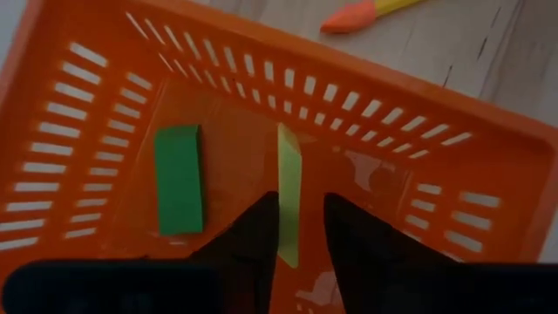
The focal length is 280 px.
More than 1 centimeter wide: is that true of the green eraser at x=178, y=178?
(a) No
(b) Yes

(b) Yes

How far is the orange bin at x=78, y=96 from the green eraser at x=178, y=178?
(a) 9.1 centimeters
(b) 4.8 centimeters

(b) 4.8 centimeters

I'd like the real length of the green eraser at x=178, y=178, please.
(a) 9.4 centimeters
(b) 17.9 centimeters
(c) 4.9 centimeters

(c) 4.9 centimeters

